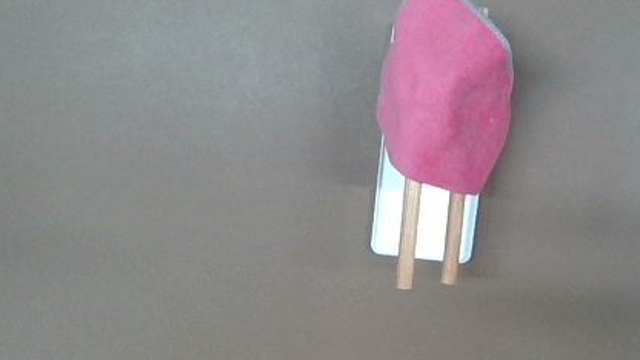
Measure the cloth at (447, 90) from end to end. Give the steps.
Actual size ≈ 14.5 cm
Edges: (424, 182), (470, 2)
Size in pixels = √((470 - 424)² + (182 - 2)²) = 186 px
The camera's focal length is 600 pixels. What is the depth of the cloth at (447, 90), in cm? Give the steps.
Distance from the camera = focal length × actual size / size in pixels = 600 × 14.5 / 186 = 46.8 cm
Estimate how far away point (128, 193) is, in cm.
63.8
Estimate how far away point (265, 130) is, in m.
0.62
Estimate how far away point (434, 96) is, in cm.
46.7
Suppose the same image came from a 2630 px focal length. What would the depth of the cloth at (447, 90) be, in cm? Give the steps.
Distance from the camera = focal length × actual size / size in pixels = 2630 × 14.5 / 186 = 205.0 cm
